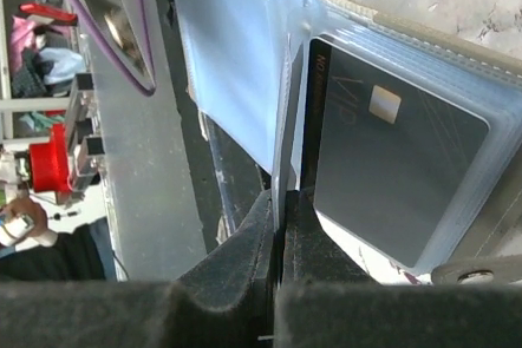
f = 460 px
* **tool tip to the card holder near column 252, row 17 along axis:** 1.8 inches
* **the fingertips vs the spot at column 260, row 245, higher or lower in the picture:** higher
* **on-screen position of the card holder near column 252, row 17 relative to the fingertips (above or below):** above
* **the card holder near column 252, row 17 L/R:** left
